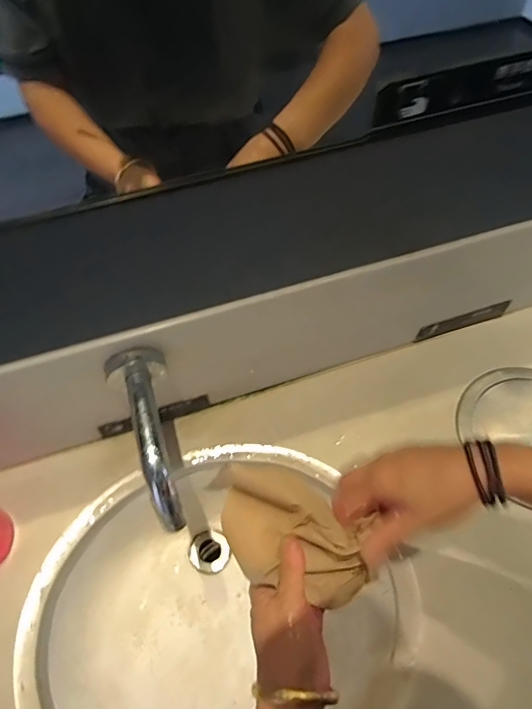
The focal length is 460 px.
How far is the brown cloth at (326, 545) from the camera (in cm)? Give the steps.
Endpoints: (227, 465), (342, 606)
Real size ≈ 15.2 cm
Size in pixels = √((342 − 227)² + (606 − 465)²) = 182 px
Distance = focal length × real size / size in pixels = 460 × 15.2 / 182 = 38.4 cm
